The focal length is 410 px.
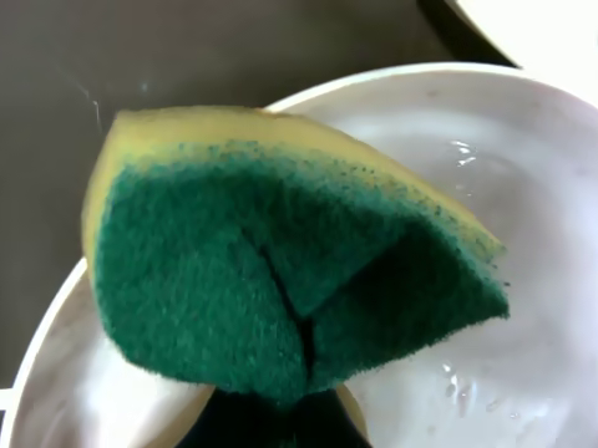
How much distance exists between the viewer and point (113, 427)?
0.096m

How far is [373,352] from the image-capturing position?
6.4 centimetres

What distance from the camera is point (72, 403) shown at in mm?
91

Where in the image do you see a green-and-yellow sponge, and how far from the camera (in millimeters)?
(289, 286), 61 millimeters

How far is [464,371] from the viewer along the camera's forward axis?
0.401 ft

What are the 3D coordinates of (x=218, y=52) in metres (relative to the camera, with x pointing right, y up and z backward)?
(-0.018, 0.038, -0.088)

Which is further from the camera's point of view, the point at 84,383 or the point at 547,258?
the point at 547,258

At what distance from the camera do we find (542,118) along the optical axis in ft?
0.310

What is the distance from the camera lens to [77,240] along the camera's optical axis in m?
0.089

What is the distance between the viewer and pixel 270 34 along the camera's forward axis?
91 mm

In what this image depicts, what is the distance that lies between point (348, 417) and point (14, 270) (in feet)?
0.254

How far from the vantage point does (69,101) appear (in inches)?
3.23

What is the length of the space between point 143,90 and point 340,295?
0.061 meters

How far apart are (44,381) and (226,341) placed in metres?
0.054

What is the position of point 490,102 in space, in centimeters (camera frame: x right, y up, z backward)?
(4.2, 2.7, -9.2)

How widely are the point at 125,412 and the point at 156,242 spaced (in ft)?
0.207

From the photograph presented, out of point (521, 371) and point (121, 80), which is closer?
point (121, 80)
